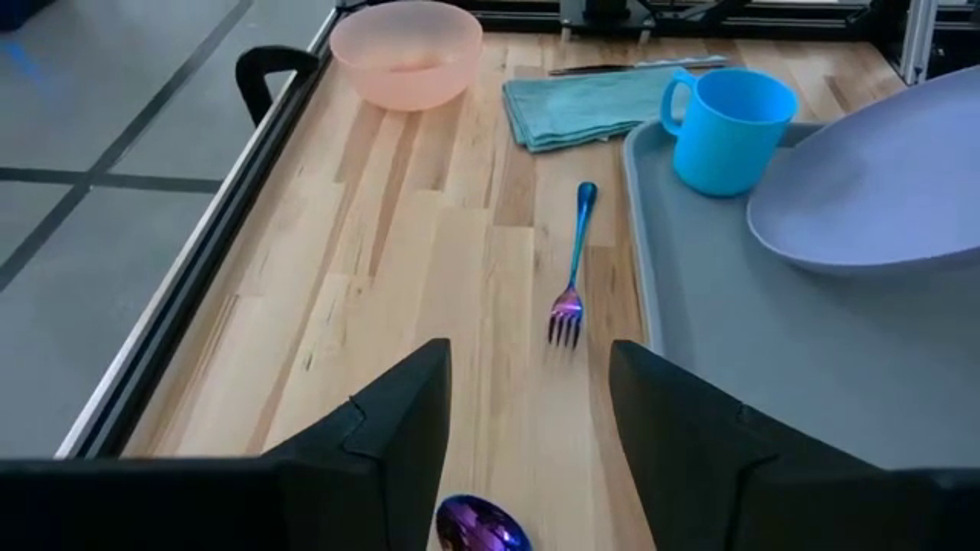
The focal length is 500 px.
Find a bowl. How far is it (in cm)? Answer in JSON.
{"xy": [406, 45], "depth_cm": 65.2}
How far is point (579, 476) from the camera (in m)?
0.322
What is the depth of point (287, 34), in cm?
252.4
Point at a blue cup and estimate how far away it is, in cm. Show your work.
Position in the image: (743, 104)
Endpoints: (687, 183), (746, 71)
Size in the image = √((746 − 687)² + (183 − 71)²) = 127 px
Actual size ≈ 11.2 cm
Depth = focal length × actual size / size in the image = 500 × 11.2 / 127 = 44.1 cm
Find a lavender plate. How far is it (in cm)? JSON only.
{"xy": [865, 199], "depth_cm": 42.4}
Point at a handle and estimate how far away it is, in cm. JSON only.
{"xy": [587, 189], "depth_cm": 48.9}
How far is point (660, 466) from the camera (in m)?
0.081
